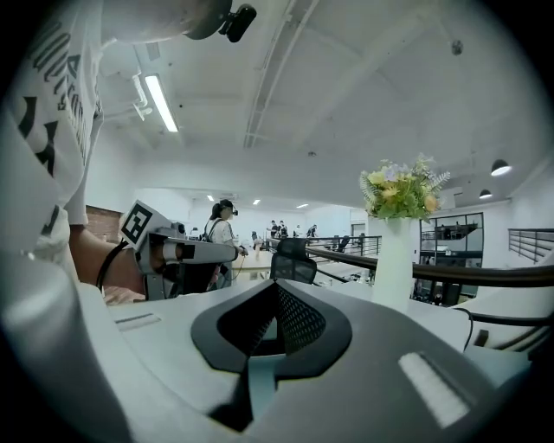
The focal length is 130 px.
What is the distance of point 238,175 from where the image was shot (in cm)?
310.4

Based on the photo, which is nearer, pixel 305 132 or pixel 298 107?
pixel 298 107

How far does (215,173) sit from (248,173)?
817 mm

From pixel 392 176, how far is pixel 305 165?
3.626m

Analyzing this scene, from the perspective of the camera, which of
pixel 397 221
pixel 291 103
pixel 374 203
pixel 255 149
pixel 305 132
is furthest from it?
pixel 255 149

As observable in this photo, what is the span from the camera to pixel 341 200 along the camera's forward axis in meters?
3.818

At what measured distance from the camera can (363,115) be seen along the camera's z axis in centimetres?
198.6

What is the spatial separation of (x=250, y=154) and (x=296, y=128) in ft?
4.310

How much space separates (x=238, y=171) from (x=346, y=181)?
127.09 inches

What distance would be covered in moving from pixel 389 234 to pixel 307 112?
2.977 meters

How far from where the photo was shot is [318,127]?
2554mm

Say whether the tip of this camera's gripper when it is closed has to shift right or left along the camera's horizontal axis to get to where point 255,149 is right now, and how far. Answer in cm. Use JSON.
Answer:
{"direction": "left", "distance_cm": 59.1}

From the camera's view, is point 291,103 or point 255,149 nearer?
point 291,103

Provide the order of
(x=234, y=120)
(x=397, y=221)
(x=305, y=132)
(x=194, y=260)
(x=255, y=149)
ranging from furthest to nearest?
(x=255, y=149) > (x=305, y=132) > (x=234, y=120) > (x=397, y=221) > (x=194, y=260)

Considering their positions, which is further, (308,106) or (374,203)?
(308,106)

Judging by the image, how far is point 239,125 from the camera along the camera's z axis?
8.067 ft

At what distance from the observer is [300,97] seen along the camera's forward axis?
1.851 m

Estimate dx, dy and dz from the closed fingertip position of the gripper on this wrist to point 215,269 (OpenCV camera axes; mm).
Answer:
(-96, 29, 87)

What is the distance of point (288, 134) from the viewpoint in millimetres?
2906

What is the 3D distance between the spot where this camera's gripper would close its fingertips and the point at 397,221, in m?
0.291

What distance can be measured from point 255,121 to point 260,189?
1585mm

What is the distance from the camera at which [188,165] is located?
2.743m

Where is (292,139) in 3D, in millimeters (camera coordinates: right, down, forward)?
(356, -2056, 3087)

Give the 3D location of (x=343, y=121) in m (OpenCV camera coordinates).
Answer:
(1.394, -2.101, 2.272)

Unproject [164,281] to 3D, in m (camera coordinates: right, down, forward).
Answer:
(-0.174, 0.096, 0.153)

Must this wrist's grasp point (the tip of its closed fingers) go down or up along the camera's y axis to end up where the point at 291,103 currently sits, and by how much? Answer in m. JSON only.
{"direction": "up", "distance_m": 2.235}

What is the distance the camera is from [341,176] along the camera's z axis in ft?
12.266
